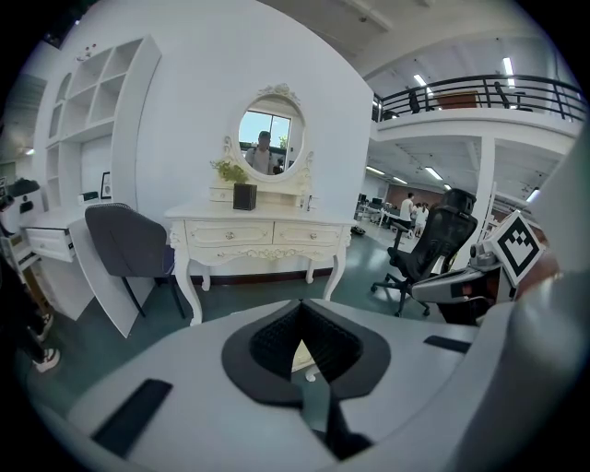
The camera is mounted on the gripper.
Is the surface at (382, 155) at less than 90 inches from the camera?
no

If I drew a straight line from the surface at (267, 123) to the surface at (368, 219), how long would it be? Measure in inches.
208.7

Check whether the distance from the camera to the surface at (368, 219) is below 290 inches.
yes

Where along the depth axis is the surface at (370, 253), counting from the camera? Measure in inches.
91.1

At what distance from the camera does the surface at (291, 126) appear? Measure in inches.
34.1

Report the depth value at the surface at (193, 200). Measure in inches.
31.2

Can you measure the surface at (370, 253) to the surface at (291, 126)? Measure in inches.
89.5

